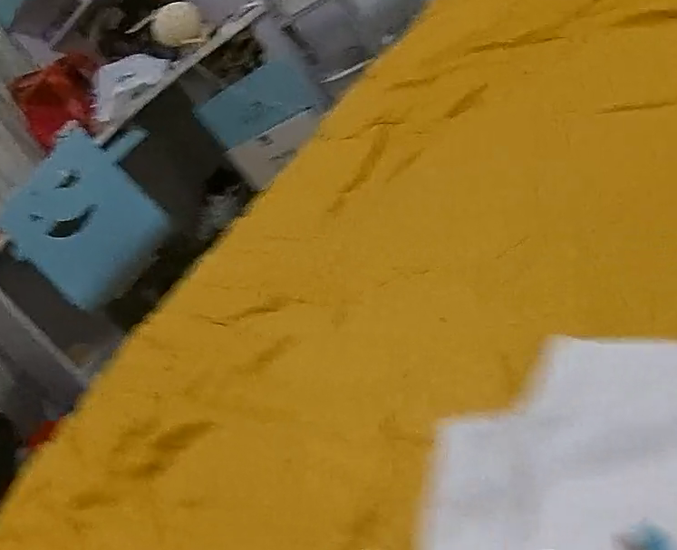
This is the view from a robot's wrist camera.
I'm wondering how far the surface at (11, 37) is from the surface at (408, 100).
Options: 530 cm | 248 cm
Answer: 248 cm
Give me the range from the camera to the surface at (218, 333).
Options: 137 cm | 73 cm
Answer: 73 cm
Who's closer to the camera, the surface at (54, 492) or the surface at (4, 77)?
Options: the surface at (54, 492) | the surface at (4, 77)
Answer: the surface at (54, 492)
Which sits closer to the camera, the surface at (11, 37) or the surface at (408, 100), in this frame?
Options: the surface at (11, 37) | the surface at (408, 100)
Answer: the surface at (408, 100)
